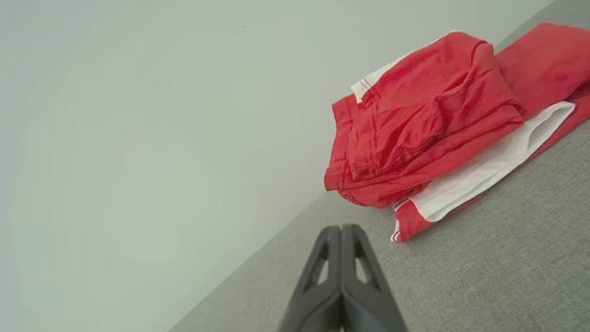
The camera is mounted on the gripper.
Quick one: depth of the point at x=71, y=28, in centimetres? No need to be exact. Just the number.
52
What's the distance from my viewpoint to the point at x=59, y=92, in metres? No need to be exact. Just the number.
0.55
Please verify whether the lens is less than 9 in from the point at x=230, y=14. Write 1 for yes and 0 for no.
0
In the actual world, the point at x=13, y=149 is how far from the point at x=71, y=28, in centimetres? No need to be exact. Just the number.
20
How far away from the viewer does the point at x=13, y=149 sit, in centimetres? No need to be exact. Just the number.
57
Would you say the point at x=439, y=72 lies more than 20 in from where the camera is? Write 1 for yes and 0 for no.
0
